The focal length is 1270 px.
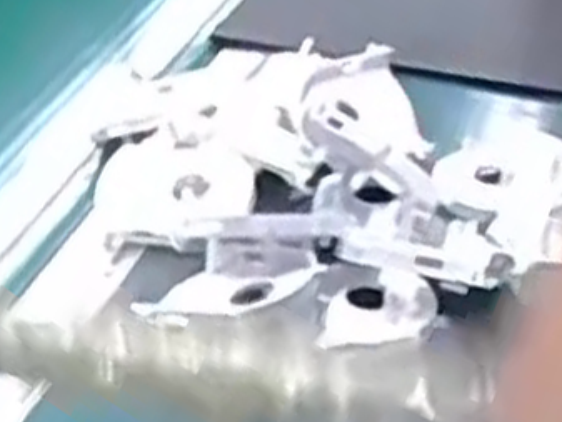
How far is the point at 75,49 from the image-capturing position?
1.124m

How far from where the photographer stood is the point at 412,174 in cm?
64.1

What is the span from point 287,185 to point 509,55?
24.27 inches

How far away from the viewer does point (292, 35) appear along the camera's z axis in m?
1.426

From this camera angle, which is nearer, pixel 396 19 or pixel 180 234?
pixel 180 234

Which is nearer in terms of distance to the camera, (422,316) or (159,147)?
(422,316)

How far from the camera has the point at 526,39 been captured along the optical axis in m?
1.225

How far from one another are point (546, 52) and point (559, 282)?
0.660 m

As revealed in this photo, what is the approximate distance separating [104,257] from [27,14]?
1.580 ft

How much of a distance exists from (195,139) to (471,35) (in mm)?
624

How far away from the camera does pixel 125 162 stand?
697 mm

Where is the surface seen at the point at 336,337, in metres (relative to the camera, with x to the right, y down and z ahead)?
(0.025, 0.059, 0.597)

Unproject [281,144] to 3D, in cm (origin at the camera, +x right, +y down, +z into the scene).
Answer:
(0.0, -3.8, 72.5)

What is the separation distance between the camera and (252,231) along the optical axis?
2.000 ft

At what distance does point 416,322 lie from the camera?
60.8 centimetres

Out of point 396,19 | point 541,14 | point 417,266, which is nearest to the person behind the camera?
point 417,266

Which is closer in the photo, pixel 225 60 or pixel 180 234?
pixel 180 234

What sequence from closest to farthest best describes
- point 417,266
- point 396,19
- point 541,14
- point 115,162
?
point 417,266
point 115,162
point 541,14
point 396,19

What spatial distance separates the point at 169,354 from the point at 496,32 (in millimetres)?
1055

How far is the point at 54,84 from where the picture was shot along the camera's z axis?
1155 millimetres

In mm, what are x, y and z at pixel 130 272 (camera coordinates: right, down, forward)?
(-79, 33, 664)

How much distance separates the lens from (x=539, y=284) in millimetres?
614
